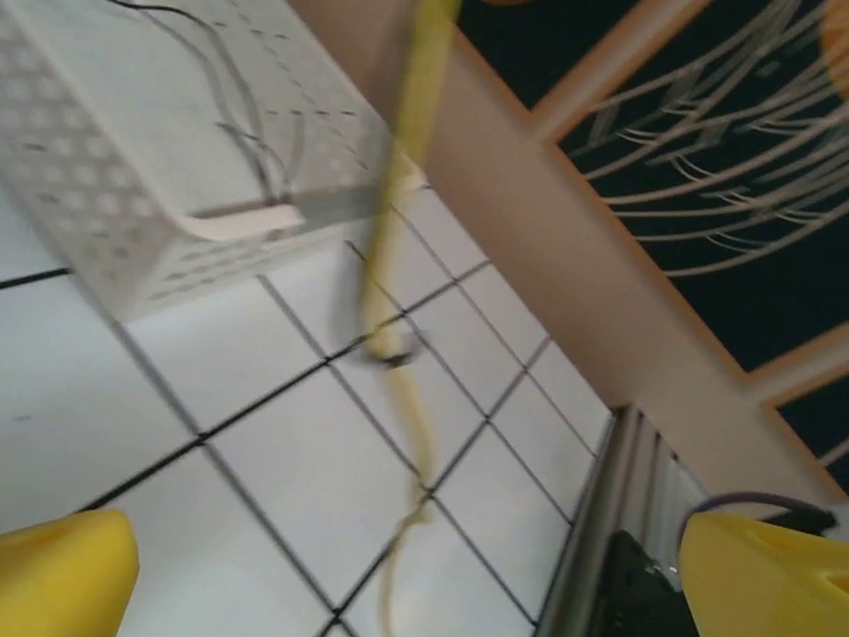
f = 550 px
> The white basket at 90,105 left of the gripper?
yes
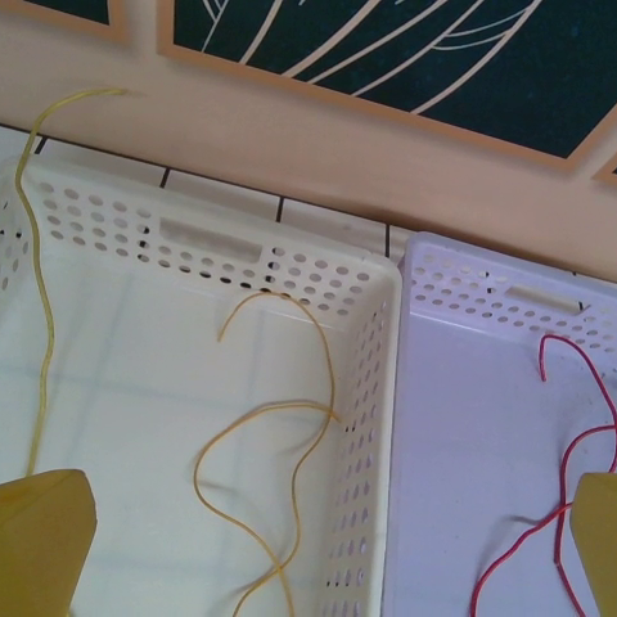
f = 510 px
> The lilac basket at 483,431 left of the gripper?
no
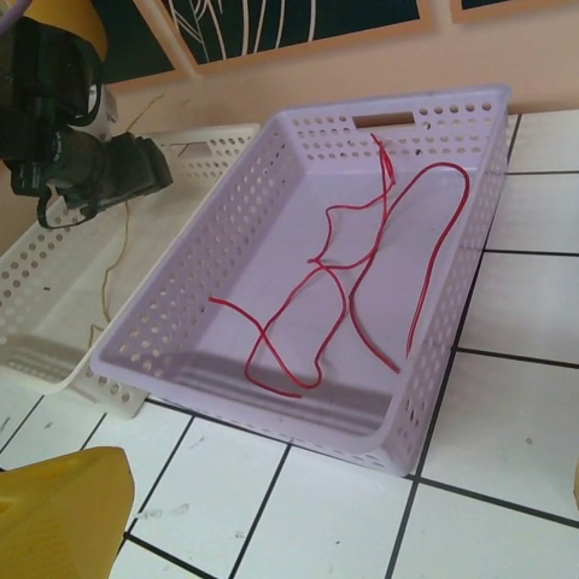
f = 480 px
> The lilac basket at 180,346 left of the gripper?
yes
